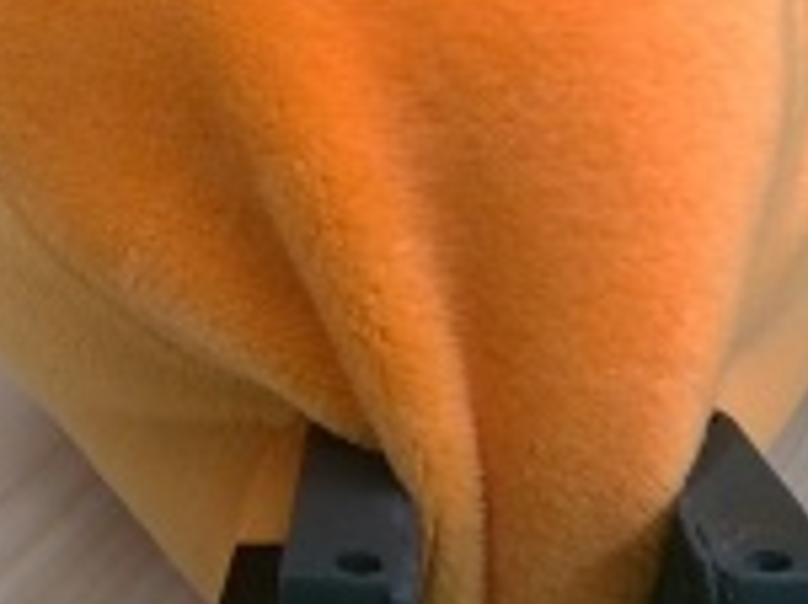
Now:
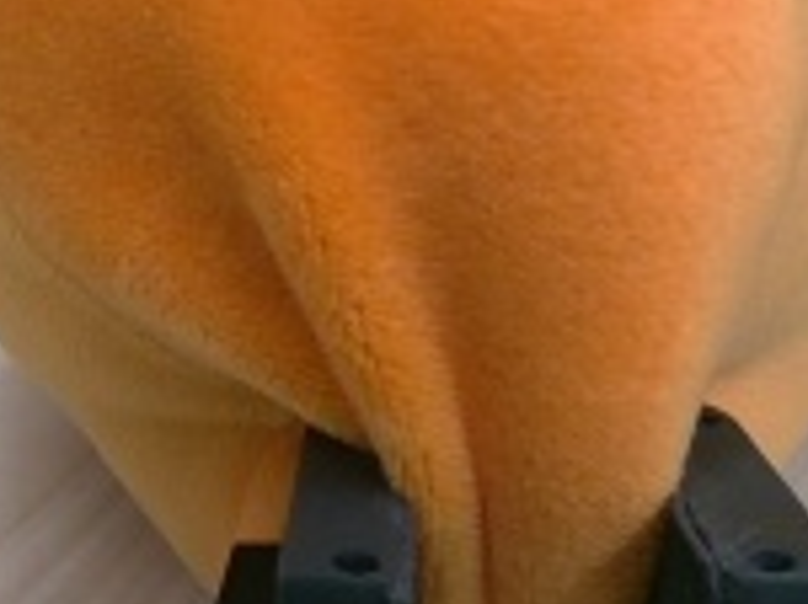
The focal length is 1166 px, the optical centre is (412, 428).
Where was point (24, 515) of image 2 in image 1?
[3, 496]
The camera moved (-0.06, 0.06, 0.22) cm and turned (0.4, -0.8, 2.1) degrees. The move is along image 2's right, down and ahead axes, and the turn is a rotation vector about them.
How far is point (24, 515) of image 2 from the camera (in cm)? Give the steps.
In image 1: (3, 496)
Lens distortion: small
With the camera's turn undone = (3, 496) rotated by (-0.4, 0.8, -2.1) degrees = (24, 518)
Disparity in y = 518 - 515 = 3 px, too small to triangulate
Depth ~ 14.7 cm
